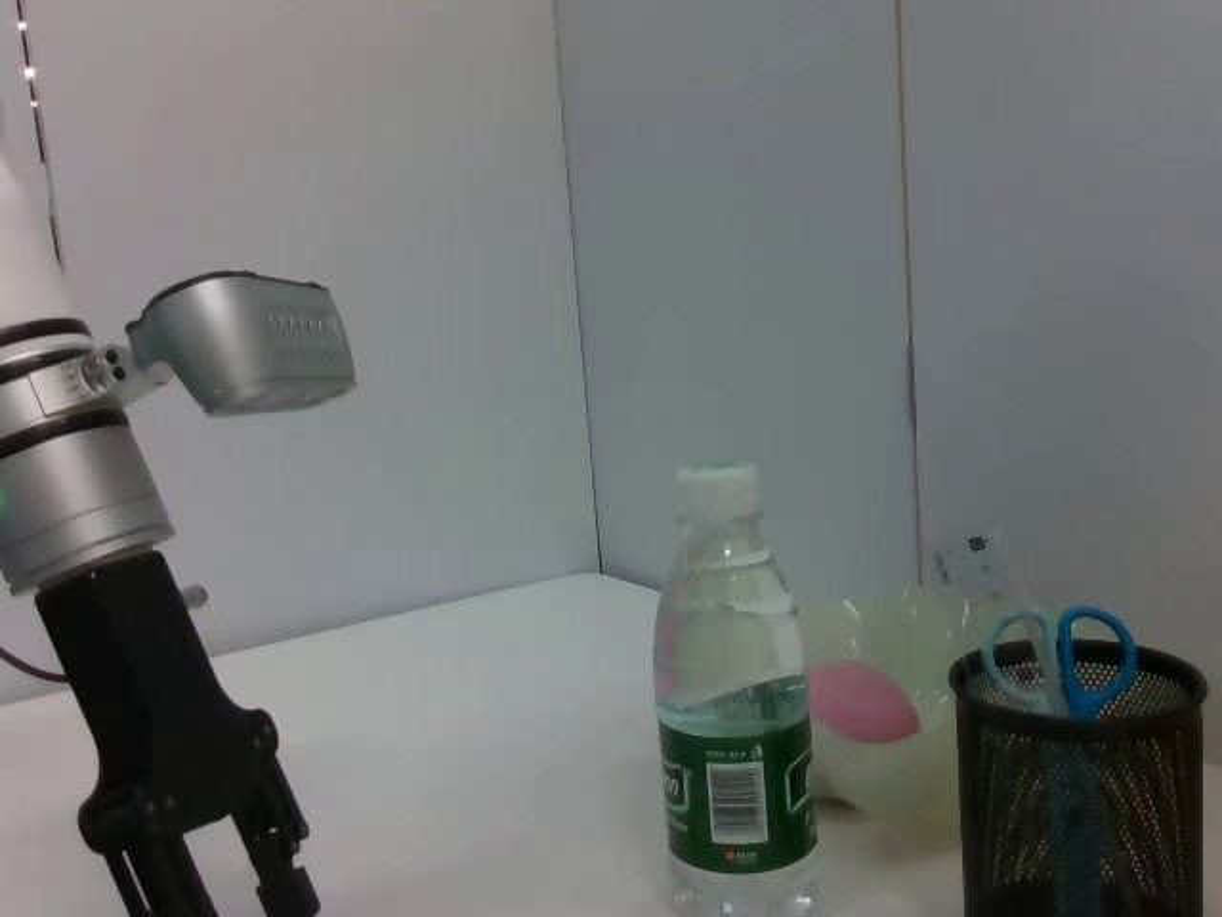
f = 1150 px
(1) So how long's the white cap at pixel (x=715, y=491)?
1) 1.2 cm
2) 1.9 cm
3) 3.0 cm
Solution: 3)
